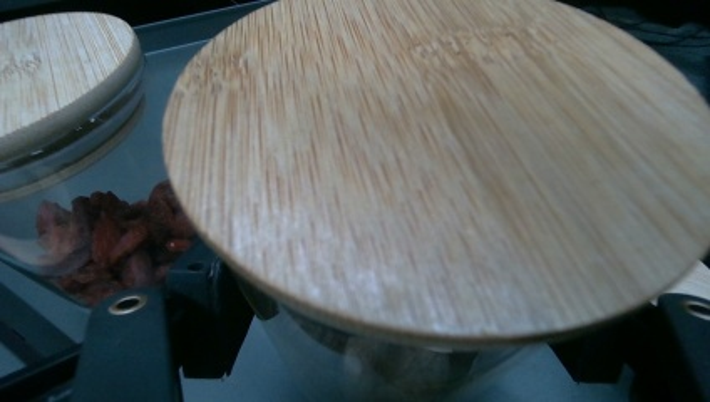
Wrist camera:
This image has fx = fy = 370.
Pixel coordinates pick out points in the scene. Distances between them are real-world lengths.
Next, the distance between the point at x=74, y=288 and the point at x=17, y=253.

2.0 cm

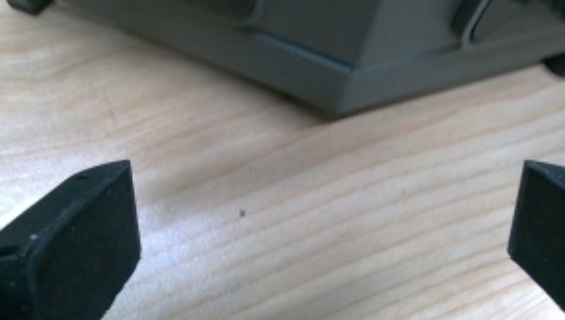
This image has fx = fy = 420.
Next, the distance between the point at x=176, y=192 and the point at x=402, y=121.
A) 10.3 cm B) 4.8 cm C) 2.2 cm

A

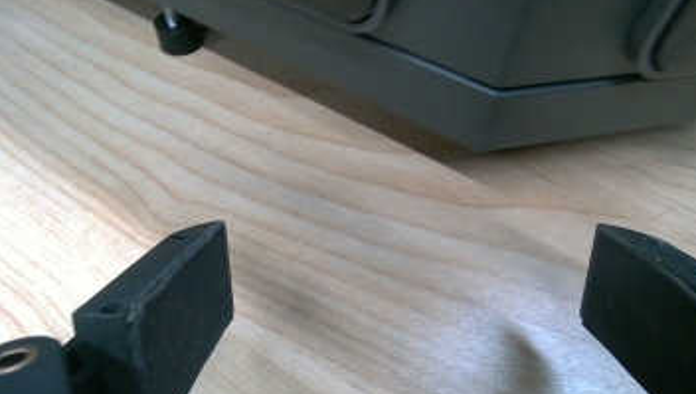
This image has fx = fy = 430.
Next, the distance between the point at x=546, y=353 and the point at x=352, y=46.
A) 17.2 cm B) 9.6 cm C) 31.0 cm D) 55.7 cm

B

